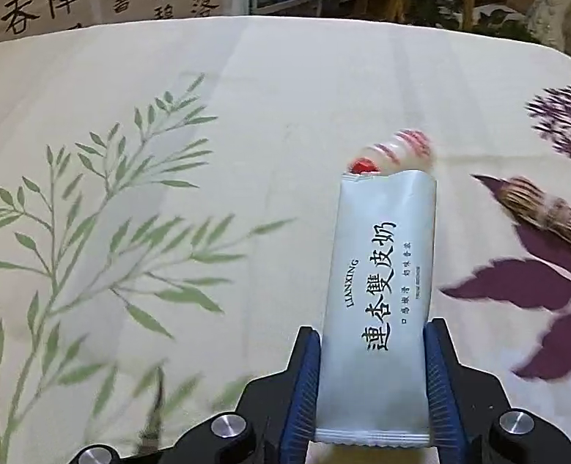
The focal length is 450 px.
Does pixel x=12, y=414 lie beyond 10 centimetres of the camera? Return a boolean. true
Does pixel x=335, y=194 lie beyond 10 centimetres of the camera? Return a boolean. true
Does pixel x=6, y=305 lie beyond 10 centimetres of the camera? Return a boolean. true
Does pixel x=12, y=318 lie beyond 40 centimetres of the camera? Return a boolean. false
